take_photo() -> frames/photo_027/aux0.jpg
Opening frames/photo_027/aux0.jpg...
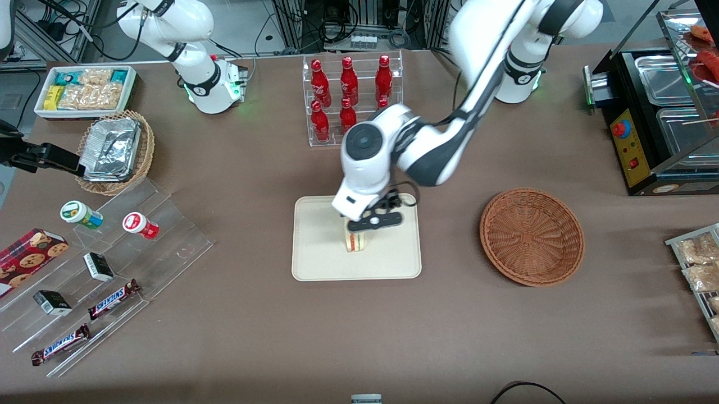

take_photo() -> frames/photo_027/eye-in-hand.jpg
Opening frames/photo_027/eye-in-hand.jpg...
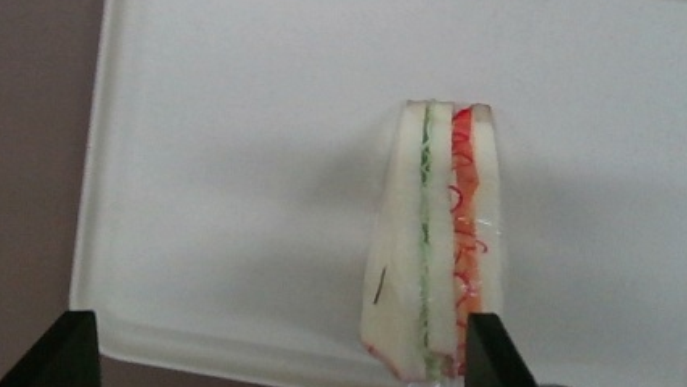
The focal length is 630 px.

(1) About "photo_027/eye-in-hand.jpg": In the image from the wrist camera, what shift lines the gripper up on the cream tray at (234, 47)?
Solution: 0.040 metres left; 0.061 metres up.
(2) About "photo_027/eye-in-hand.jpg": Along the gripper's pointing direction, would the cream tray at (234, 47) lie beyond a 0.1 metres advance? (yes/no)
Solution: Yes.
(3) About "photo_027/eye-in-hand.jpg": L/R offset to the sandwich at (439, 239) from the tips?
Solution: 0.064 metres right.
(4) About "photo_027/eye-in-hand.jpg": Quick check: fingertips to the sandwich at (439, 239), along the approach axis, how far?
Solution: 0.137 metres.
